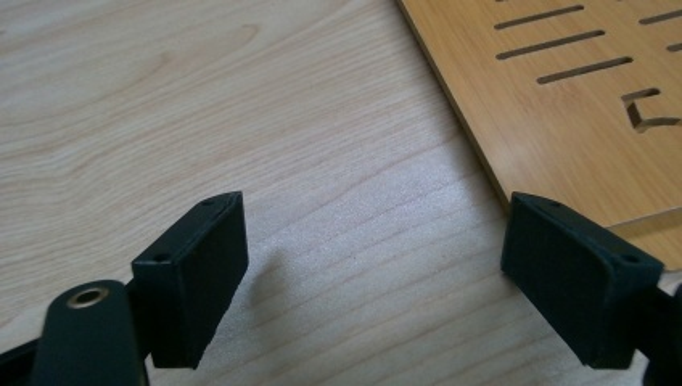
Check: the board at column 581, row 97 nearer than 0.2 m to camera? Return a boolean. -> true
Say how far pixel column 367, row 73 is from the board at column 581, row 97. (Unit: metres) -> about 0.078 m
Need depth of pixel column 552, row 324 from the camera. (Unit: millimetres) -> about 74 mm
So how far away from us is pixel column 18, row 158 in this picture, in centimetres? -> about 13.7 cm
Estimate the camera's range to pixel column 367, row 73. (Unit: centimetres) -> about 14.3 cm
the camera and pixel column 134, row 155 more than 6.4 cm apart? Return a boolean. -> true
